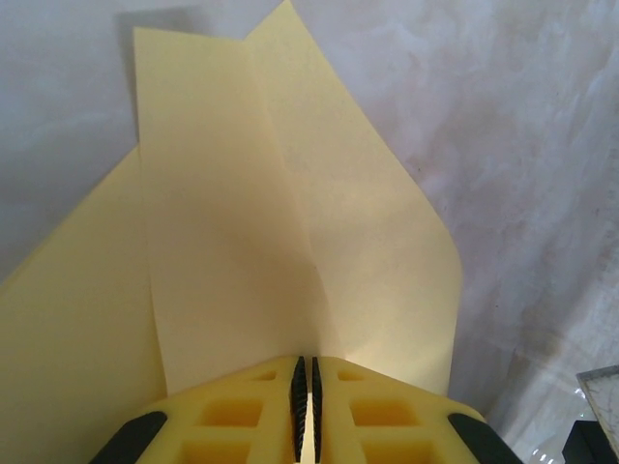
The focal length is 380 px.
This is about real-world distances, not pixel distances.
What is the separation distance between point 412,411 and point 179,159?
0.061 m

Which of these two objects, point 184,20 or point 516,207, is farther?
point 516,207

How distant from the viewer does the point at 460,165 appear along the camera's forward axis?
0.118 m

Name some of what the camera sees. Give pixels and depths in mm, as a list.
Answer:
- yellow paper [242, 242]: 79 mm

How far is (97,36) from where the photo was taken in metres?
0.057

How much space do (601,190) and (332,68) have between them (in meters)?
0.189

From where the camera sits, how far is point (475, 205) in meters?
0.127

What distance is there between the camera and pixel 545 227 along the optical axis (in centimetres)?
16.5

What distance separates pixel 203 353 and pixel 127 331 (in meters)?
0.017

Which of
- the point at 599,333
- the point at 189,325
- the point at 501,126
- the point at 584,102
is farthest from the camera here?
the point at 599,333

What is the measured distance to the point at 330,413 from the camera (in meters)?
0.064

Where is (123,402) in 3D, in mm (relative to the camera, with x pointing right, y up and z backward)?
(-33, -31, -70)

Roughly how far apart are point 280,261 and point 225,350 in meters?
0.023

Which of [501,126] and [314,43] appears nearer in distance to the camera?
[314,43]

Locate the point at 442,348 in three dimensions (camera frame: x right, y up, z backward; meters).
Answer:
(0.049, -0.040, -0.133)

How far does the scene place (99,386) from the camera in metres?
0.067

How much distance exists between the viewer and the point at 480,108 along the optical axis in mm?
118

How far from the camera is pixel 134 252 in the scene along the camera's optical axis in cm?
6.6
